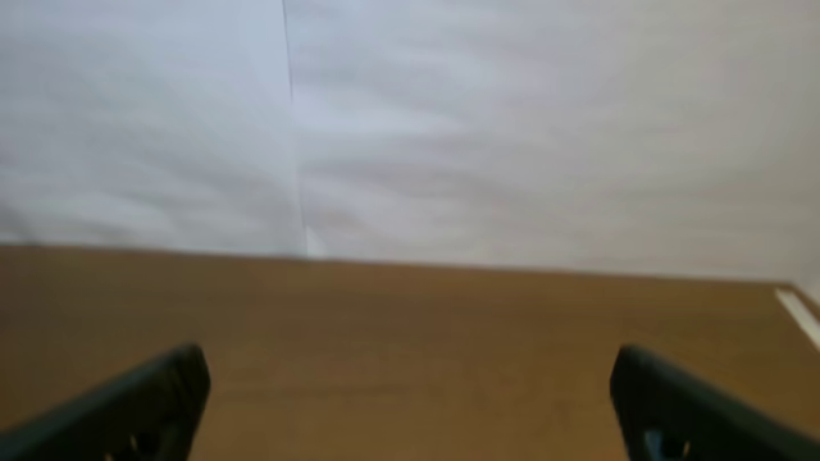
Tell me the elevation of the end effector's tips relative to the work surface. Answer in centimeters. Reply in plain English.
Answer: To bring its tips level with the work surface, the hand must descend 31.7 cm.
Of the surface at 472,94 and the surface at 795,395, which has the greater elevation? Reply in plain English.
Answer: Of the surface at 472,94 and the surface at 795,395, the surface at 472,94 is higher.
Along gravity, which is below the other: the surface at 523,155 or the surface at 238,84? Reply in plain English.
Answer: The one that's lower is the surface at 523,155.
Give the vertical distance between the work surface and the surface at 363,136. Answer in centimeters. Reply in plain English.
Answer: Relative to the work surface, the height of the surface at 363,136 is 21.9 cm.
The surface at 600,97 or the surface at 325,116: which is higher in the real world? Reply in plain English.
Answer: The one that's higher is the surface at 600,97.
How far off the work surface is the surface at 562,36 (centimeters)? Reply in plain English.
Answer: Relative to the work surface, the height of the surface at 562,36 is 35.7 cm.
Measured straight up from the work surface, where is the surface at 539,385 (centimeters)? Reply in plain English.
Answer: The surface at 539,385 is 0.0 cm above the work surface.
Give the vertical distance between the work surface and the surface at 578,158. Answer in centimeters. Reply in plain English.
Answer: Measured up from the work surface, the surface at 578,158 is at 19.8 cm.
